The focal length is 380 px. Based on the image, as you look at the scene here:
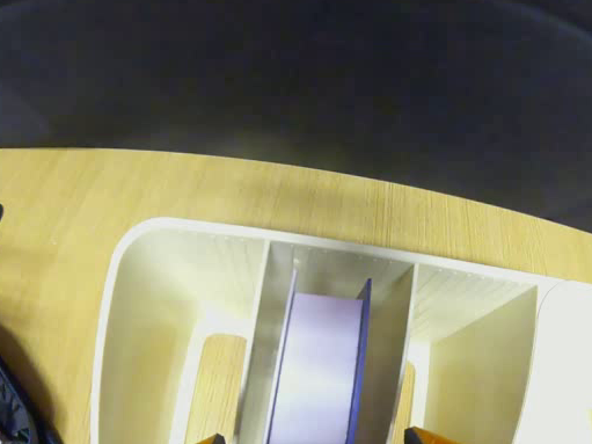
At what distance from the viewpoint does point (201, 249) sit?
0.741 feet

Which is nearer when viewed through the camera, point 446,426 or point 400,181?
point 446,426

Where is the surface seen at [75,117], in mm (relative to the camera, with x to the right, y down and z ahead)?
(-260, -154, 375)

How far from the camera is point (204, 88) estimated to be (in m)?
0.308

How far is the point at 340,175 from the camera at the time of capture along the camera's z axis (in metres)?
0.454

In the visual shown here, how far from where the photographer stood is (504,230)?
42.9cm

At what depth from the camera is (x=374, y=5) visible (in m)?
0.186

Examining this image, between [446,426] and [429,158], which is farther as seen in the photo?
[429,158]

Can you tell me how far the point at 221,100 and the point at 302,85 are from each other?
83 mm

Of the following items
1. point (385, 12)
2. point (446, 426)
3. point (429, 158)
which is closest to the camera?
point (385, 12)

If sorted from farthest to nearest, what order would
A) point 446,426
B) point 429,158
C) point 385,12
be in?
1. point 429,158
2. point 446,426
3. point 385,12

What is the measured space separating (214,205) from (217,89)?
163 mm

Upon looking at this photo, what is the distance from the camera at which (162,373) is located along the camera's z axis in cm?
27.7

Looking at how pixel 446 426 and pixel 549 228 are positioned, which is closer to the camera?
pixel 446 426

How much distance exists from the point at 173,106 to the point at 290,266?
23.8 cm

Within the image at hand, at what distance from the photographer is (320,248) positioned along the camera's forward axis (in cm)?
19.9

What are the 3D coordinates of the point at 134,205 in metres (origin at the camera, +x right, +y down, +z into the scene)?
(-0.194, -0.028, 0.421)

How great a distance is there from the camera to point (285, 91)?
0.980ft

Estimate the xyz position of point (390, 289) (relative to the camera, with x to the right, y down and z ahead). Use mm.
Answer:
(60, 47, 223)

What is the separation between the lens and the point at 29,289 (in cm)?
35.1

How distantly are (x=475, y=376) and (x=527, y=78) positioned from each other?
256 millimetres

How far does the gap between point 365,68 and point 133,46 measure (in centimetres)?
18.1

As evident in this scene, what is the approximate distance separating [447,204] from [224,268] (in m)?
0.315
